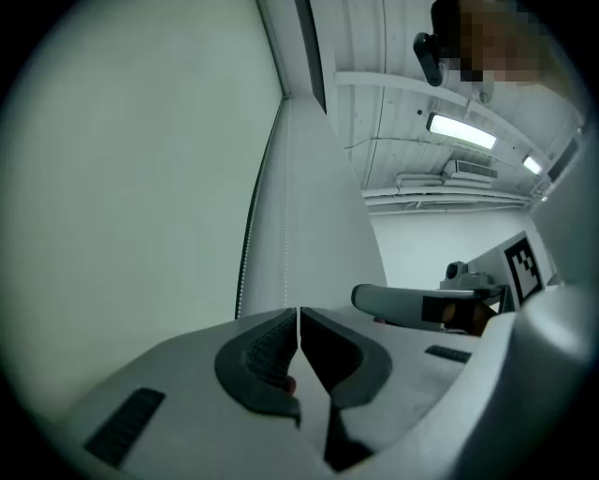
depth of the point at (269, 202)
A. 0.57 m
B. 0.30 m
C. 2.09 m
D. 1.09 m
B
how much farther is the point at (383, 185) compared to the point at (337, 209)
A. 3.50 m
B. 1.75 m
B
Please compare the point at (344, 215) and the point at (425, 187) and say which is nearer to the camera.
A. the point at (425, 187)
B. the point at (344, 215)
B
